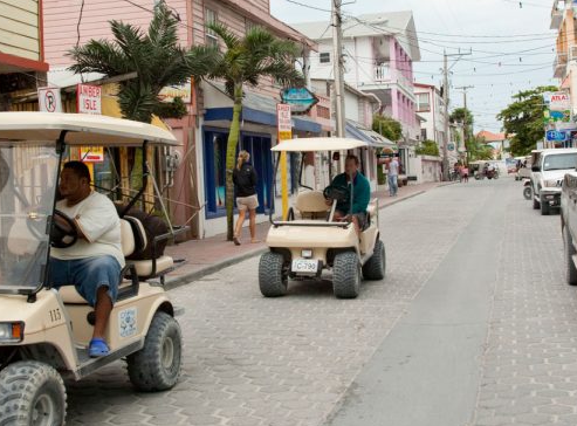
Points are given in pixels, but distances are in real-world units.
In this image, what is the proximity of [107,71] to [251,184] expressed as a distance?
4.19 metres

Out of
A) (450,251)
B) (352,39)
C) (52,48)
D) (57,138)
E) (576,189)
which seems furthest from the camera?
(352,39)

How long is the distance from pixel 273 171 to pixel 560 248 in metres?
12.0

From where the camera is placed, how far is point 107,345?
227 inches

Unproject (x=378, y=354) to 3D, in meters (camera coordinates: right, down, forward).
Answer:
(0.82, 1.27, 7.71)

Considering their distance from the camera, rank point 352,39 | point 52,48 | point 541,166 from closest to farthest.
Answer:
point 52,48 → point 541,166 → point 352,39

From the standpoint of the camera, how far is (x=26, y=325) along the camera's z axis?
4.92 metres

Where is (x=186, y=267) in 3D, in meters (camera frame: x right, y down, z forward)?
(-1.71, 0.89, 14.03)

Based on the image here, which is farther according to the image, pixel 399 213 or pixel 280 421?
pixel 399 213

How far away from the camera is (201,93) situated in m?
19.9

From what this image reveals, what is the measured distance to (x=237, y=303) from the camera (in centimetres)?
1081

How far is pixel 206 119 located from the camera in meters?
20.0

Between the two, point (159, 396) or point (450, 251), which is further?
point (450, 251)

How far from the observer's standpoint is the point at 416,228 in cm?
2110

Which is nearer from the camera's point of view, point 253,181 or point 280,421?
point 280,421

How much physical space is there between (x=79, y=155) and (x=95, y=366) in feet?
10.1

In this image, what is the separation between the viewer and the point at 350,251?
1068 centimetres

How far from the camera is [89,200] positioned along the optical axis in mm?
5966

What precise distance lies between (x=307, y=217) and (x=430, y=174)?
6062 centimetres

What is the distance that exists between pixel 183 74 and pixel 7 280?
9.46m

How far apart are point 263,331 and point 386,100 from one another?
49090 millimetres

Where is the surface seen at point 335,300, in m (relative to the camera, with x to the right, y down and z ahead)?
(0.60, 1.10, 10.77)

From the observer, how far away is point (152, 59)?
1370cm
